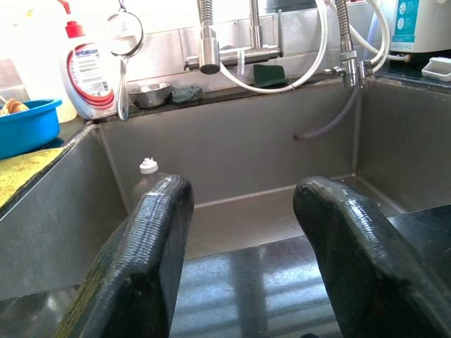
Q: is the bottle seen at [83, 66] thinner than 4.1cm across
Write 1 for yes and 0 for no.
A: 0
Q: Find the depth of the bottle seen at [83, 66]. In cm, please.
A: 46.9cm
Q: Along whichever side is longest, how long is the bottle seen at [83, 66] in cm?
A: 15.9cm
